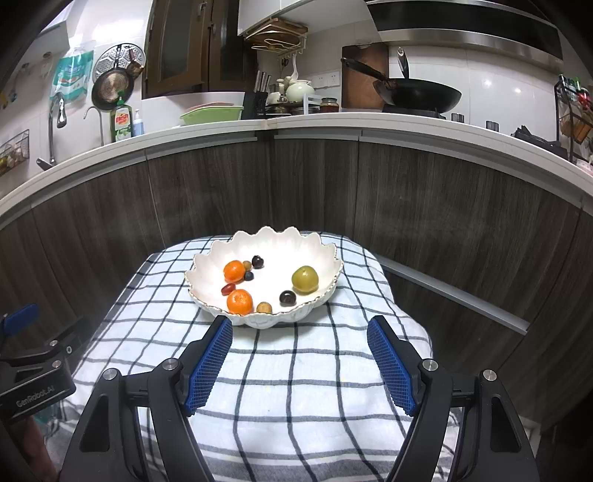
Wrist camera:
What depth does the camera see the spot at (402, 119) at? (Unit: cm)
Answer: 39.9 centimetres
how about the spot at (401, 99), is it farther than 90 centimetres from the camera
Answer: no
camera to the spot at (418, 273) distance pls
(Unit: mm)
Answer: 549 millimetres
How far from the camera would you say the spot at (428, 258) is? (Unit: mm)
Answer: 513 millimetres
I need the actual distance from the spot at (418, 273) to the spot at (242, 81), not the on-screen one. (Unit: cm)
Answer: 142.1 centimetres
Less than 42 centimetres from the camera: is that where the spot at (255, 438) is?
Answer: yes
